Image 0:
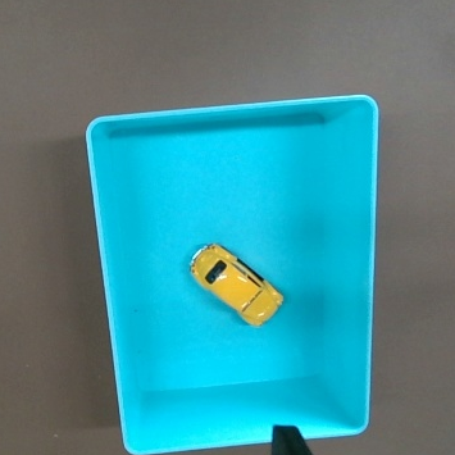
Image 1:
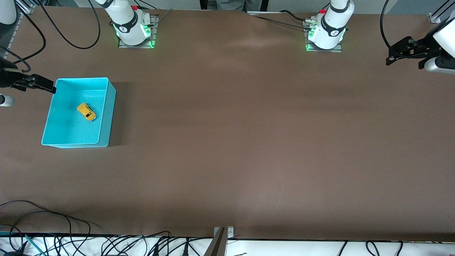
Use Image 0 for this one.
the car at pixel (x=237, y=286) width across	4.2cm.
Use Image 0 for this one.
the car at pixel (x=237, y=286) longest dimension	10.6cm.
